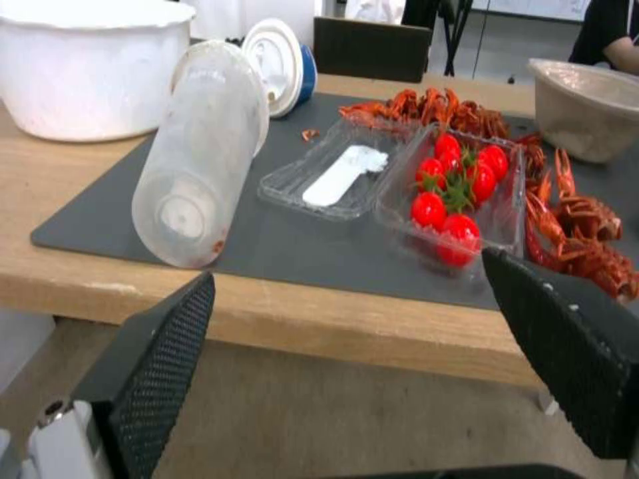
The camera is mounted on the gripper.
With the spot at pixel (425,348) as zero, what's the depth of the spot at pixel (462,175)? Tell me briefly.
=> Looks like 4 inches.
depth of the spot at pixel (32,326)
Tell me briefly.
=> Estimated at 44 inches.
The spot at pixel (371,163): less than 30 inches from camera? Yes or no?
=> yes
